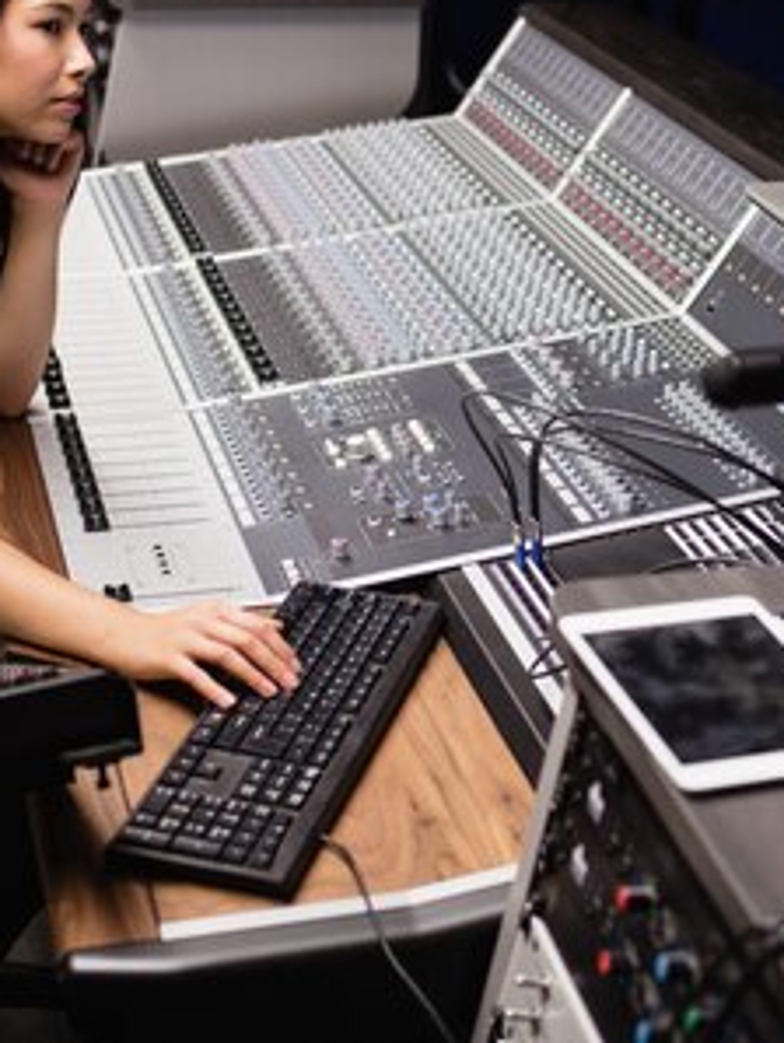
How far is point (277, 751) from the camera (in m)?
1.521
